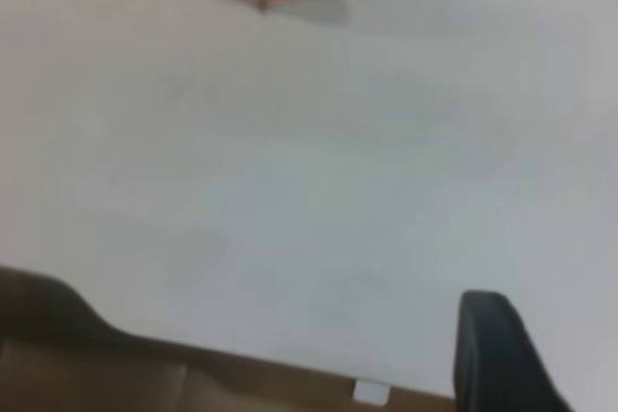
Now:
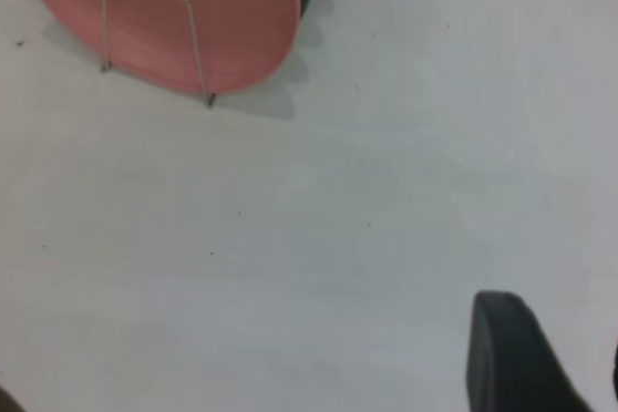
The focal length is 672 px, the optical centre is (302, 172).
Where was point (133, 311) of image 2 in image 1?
[188, 218]
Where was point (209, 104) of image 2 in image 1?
[261, 9]
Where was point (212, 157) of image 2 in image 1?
[263, 67]
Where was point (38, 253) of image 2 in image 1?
[99, 159]
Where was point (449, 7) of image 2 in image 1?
out of view
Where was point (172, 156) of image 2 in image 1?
[224, 65]
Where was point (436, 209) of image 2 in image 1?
[487, 126]
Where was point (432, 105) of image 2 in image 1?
[493, 13]
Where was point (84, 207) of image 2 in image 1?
[141, 116]
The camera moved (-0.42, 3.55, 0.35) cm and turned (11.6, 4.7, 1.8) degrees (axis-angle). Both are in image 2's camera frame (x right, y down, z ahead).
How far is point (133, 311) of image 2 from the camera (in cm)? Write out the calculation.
Same point in image 1: (188, 218)
Lens distortion: small
With the camera's turn undone = (188, 218) rotated by (-11.6, -4.7, -1.8) degrees = (129, 365)
Parallax in y = 365 - 311 = 54 px
Pixels from centre = 365 - 172 = 193 px
Depth = (focal length * move down - pixels from centre * move ahead) / parallax = (672 * 3.55 - 193 * 0.35) / 54 = (2385.6 - 67.55) / 54 = 2318.05 / 54 = 42.9 cm
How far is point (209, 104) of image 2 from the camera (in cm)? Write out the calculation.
Same point in image 1: (261, 9)
Lens distortion: small
With the camera's turn undone = (261, 9) rotated by (-11.6, -4.7, -1.8) degrees = (204, 150)
Parallax in y = 150 - 104 = 46 px
Pixels from centre = 150 - 172 = -22 px
Depth = (focal length * move down - pixels from centre * move ahead) / parallax = (672 * 3.55 - (-22) * 0.35) / 46 = (2385.6 - (-7.7)) / 46 = 2393.3 / 46 = 52.0 cm
